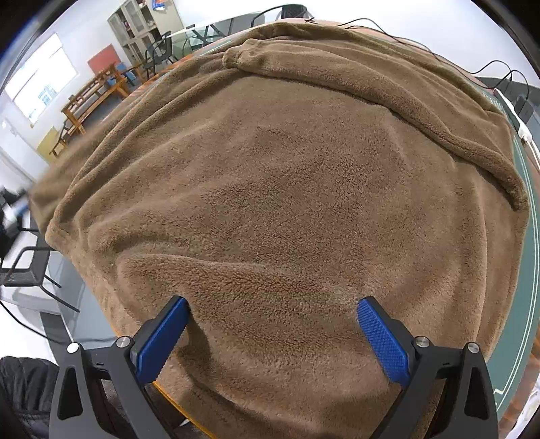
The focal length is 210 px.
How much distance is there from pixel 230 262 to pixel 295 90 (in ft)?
0.619

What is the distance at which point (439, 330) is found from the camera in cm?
8.6

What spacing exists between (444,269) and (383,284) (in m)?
0.050

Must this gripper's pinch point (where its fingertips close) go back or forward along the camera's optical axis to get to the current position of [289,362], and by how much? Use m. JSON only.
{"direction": "back", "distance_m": 0.034}

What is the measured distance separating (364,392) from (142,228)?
0.181m

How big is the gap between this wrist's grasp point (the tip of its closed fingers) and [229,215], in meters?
0.059

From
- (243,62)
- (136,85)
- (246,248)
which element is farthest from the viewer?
(136,85)

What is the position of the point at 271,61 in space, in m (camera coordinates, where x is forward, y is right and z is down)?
(0.187, -0.002, -0.217)

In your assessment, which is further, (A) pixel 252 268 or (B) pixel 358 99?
(B) pixel 358 99

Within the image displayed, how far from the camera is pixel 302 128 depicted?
0.158 metres

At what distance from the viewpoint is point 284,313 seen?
0.346 ft

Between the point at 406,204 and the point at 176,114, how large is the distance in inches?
9.97

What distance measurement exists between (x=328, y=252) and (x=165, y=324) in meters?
0.095

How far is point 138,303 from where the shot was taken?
0.110 metres

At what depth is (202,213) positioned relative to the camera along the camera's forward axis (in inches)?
5.26

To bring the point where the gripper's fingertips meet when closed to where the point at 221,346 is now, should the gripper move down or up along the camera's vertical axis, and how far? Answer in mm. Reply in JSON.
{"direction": "down", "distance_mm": 22}

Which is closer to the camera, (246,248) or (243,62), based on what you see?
(246,248)

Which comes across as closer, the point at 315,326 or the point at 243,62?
the point at 315,326

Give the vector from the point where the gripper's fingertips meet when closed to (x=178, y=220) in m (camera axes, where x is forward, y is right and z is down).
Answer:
(0.004, -0.067, -0.049)

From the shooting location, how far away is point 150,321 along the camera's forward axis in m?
0.079

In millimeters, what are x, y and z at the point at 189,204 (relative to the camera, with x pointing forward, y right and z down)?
(137, -60, -24)

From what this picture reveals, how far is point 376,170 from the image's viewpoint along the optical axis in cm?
13.5

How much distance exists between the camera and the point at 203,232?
129 mm

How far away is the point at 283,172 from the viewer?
0.141 metres

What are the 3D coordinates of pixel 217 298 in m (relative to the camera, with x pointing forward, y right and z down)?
(0.109, -0.031, 0.034)

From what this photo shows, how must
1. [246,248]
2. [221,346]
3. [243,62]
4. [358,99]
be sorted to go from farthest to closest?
[243,62]
[358,99]
[246,248]
[221,346]

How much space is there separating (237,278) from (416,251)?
11.3 cm
